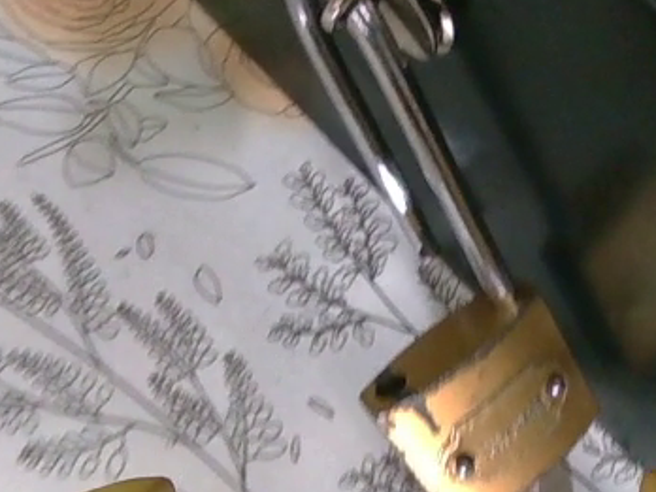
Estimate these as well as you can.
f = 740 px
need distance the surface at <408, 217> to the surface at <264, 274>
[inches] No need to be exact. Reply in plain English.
Around 1 inch, point to point.
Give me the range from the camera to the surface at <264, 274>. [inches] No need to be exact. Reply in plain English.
5 inches.
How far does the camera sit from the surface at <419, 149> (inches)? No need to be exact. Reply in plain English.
Looks like 4 inches.
